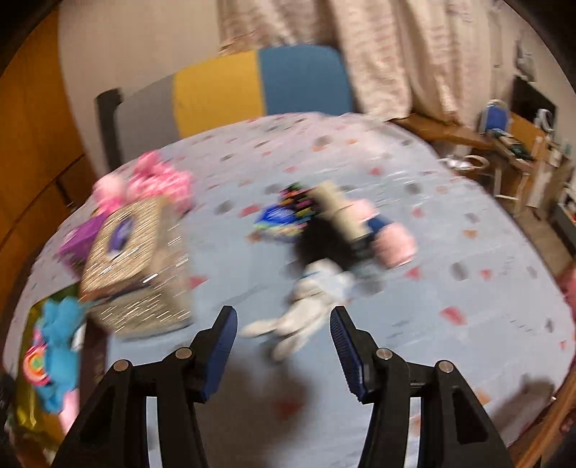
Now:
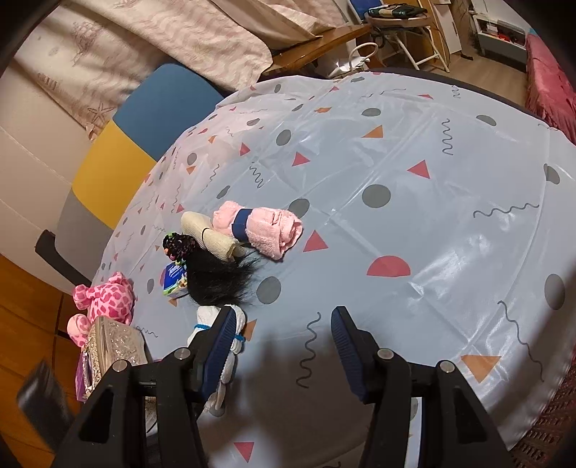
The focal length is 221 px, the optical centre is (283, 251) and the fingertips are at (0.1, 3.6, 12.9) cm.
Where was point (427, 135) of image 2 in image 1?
[497, 257]
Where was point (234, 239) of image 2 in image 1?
[367, 233]
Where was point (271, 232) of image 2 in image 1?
[399, 248]
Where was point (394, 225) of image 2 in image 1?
[462, 295]
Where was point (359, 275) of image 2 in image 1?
[433, 313]
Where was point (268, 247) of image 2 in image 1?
[388, 255]
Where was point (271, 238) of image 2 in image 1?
[395, 252]
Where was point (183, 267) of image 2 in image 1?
[297, 219]
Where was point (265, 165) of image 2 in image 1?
[390, 195]
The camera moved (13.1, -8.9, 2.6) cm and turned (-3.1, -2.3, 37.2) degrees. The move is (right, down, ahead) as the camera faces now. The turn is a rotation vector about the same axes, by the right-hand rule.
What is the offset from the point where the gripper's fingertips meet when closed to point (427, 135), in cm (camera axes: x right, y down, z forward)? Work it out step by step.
Match in image 1: (497, 257)
Lens distortion: too large to triangulate
Estimated depth ≈ 19.7 cm
Right of the camera ≈ 17.3 cm
Down from the camera ≈ -13.9 cm
From the fingertips = (right, down, depth) - fingertips = (17.3, -13.9, 19.7) - (0.1, 3.6, 12.9) = (17.2, -17.5, 6.8) cm
Is that point where the fingertips would close? no
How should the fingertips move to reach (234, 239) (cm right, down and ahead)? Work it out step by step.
Match in image 1: (367, 233)
Lens distortion: small
Corrected for the turn = (367, 233) rotated by (3.1, 2.3, -37.2) degrees = (345, 170)
Disparity in x = 345 - 234 = 111 px
Pixels from centre = 345 - 283 = 62 px
Depth = (focal length · move right - pixels from centre · move ahead) / disparity = (221 · 13.1 - 62 · 2.6) / 111 = (2895.1 - 161.2) / 111 = 2733.9 / 111 = 24.6 cm
Right of the camera = (x - centre x) · depth / focal length = (234 - 283) · 24.6 / 221 = -5.5 cm
Down from the camera = (y - centre y) · depth / focal length = (239 - 251) · 24.6 / 221 = -1.3 cm
From the fingertips = (right, down, depth) - fingertips = (-5.5, -1.3, 24.6) - (0.1, 3.6, 12.9) = (-5.6, -4.9, 11.7) cm
Is that point where the fingertips would close? no
